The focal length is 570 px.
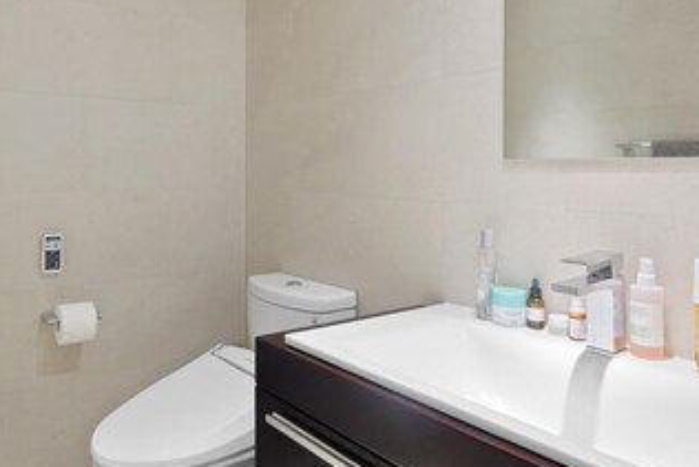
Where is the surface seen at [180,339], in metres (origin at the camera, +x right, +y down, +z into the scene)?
(-0.61, 0.37, 1.99)

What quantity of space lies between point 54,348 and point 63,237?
35cm

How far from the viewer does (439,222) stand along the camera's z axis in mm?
1492

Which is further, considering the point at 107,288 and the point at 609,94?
the point at 107,288

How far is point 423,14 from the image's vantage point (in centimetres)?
148

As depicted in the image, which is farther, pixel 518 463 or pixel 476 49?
pixel 476 49

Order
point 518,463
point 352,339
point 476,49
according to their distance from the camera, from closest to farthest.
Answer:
point 518,463 → point 352,339 → point 476,49

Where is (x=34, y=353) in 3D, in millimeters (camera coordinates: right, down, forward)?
(-970, 366, 1651)

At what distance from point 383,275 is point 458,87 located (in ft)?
1.76

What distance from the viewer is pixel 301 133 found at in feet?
6.11

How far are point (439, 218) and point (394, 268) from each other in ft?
0.66

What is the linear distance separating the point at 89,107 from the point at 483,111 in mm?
1176

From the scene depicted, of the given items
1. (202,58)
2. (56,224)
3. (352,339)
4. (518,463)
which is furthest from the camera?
(202,58)

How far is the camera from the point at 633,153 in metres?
1.19

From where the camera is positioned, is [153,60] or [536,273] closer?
[536,273]

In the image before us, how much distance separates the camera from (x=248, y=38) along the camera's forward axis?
2.07 meters

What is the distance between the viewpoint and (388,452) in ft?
3.03

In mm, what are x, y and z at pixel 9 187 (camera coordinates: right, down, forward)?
(-1014, -138, 1550)

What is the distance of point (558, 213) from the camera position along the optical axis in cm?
129

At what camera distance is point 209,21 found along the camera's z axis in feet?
6.46

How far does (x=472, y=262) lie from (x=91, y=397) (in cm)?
126

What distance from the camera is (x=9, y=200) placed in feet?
5.10

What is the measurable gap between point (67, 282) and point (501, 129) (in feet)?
4.33
